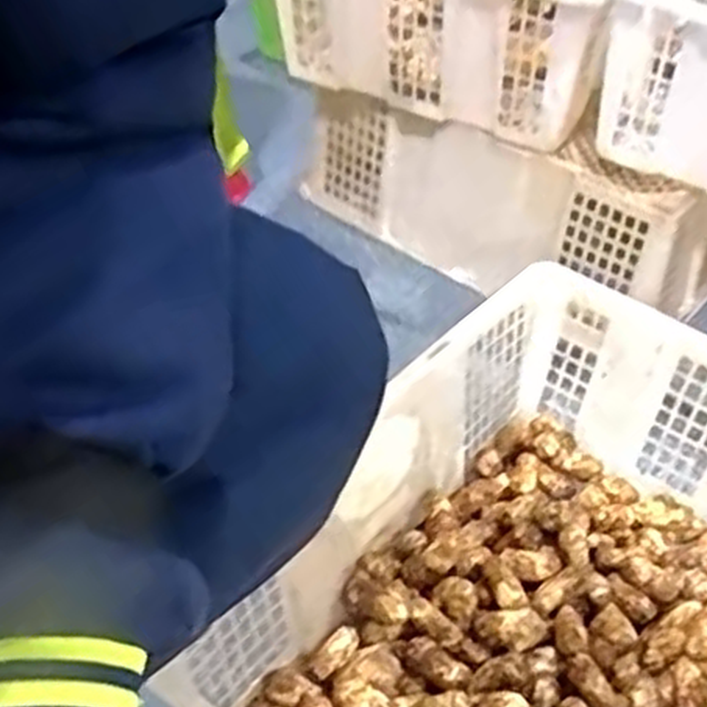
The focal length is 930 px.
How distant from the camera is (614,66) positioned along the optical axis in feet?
2.63

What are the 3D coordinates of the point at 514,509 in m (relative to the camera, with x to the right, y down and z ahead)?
(0.131, 0.128, 0.746)

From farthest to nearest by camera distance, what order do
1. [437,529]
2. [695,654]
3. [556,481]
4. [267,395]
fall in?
[556,481], [437,529], [695,654], [267,395]

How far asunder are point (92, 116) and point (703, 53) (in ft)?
2.05

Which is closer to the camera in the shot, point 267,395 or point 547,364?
point 267,395

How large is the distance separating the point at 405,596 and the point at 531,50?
483mm

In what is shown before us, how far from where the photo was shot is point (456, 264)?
1007 millimetres

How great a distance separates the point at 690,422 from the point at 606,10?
346mm

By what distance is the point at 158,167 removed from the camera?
293 millimetres

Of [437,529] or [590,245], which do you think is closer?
[437,529]

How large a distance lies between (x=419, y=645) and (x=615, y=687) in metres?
0.14

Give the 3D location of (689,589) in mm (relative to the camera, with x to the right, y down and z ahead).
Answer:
(262, 184, 694)

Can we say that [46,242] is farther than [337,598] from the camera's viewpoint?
No

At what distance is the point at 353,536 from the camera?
68.3cm

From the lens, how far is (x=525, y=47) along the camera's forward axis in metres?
0.83

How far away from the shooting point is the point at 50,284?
0.26 metres

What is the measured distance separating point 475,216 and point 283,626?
501 mm

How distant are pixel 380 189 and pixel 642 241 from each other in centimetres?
30.6

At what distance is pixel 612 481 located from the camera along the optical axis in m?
0.78

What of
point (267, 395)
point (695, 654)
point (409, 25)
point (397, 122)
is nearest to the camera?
point (267, 395)

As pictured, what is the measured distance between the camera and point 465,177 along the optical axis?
977 mm

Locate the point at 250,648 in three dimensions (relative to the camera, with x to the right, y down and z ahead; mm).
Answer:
(-70, 200, 628)

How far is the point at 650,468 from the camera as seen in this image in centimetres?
79.2
